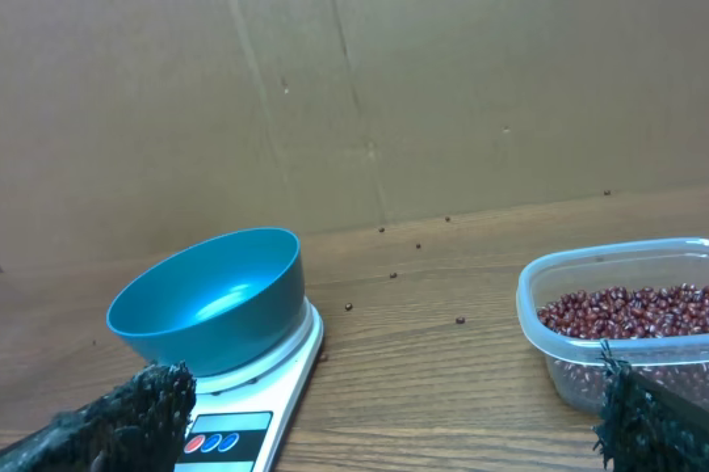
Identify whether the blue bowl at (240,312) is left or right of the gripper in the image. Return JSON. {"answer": "left"}
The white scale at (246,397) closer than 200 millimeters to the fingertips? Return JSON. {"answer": false}
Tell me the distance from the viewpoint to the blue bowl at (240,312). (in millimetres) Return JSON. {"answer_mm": 318}
